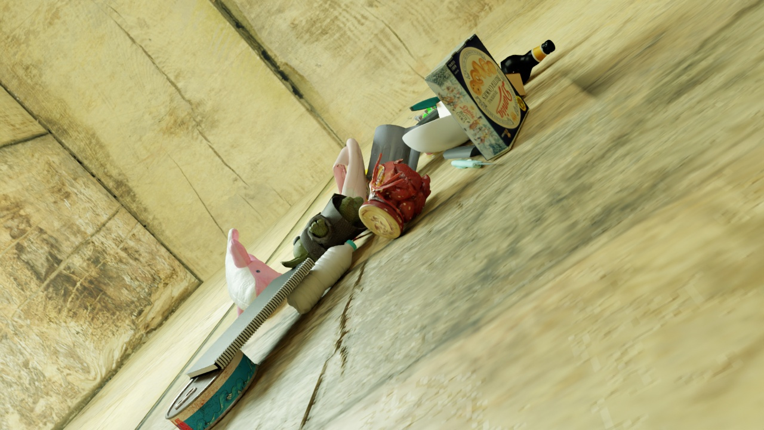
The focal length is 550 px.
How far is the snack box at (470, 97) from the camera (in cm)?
77.7
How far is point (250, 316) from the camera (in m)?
0.798
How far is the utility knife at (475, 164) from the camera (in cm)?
78.3
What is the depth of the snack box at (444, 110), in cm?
96.2
